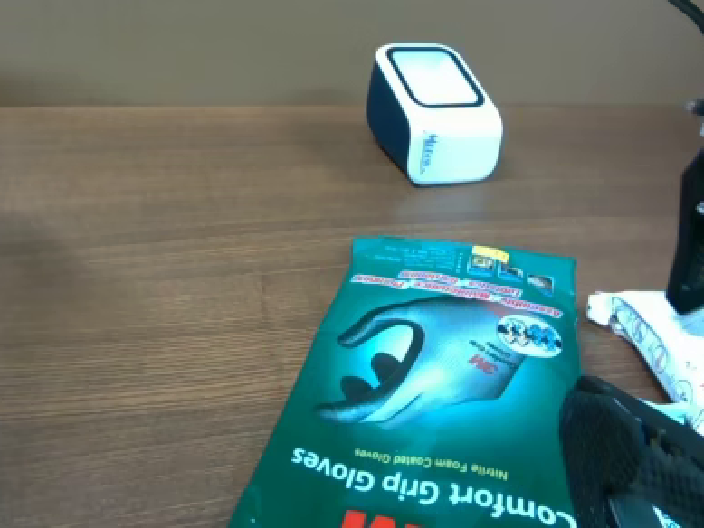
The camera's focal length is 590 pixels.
(1) Distance from the packet at column 417, row 434 to the white barcode scanner at column 433, row 114?
Solution: 289 millimetres
(2) What's the range from the camera to the packet at column 417, row 434?
Solution: 259 millimetres
(3) What does the white barcode scanner measure across?
Solution: 113 millimetres
(4) How far is the white barcode scanner from me, looking through this camera?
Solution: 479 millimetres
